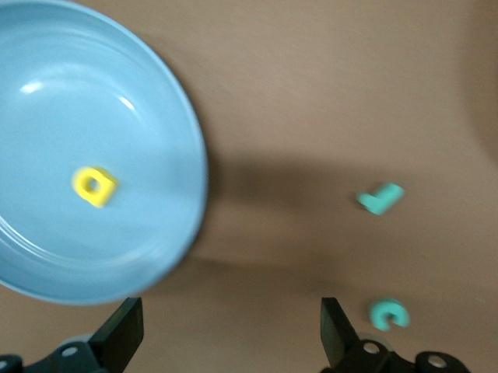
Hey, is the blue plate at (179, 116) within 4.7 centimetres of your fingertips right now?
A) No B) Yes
A)
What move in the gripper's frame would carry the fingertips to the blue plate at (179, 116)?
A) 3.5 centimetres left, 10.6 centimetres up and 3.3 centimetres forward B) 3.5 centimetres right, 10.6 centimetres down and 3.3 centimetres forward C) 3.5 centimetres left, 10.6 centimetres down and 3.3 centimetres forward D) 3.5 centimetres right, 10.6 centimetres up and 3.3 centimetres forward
A)
